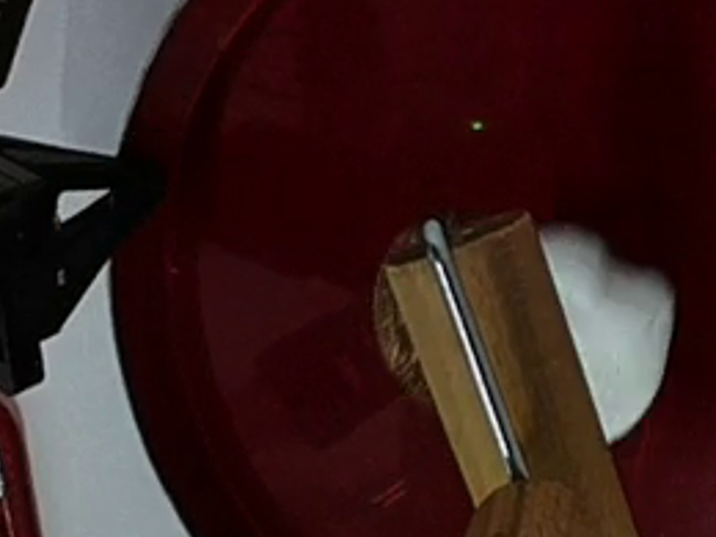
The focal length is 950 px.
1. what depth is pixel (x=67, y=39) at
(A) 0.62 m (B) 0.92 m (C) 0.29 m (D) 0.42 m
(D) 0.42 m
2. Find the distance between pixel (x=67, y=39) and pixel (x=419, y=202).
(A) 1.49 m (B) 0.77 m (C) 0.40 m (D) 0.21 m
(D) 0.21 m
3. What's the straight distance from pixel (x=508, y=304) over to pixel (x=194, y=521)?
(A) 0.08 m (B) 0.17 m (C) 0.25 m (D) 0.11 m
(C) 0.25 m
4. Which has more distance from the camera: pixel (x=508, y=304) or pixel (x=419, y=202)?
(A) pixel (x=419, y=202) (B) pixel (x=508, y=304)
(A) pixel (x=419, y=202)
5. What's the range from the camera to pixel (x=268, y=125)?
(A) 0.17 m (B) 0.35 m
(B) 0.35 m
